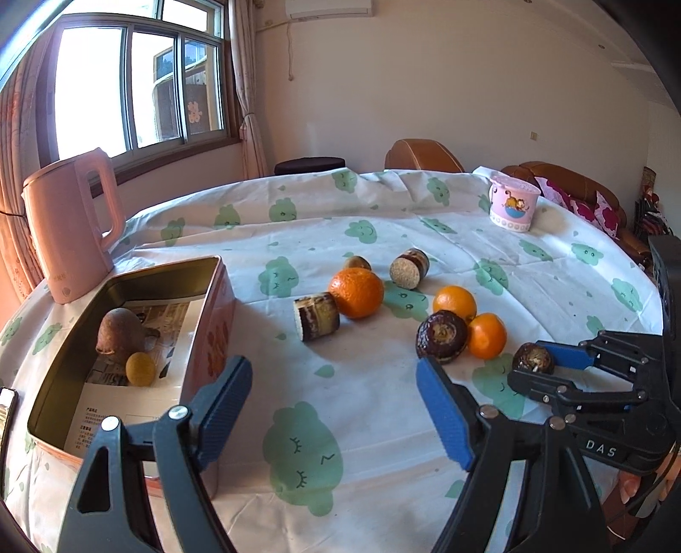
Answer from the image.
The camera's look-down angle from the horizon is 34°.
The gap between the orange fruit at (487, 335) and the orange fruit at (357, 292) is 7 centimetres.
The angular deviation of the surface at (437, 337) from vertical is 65°.
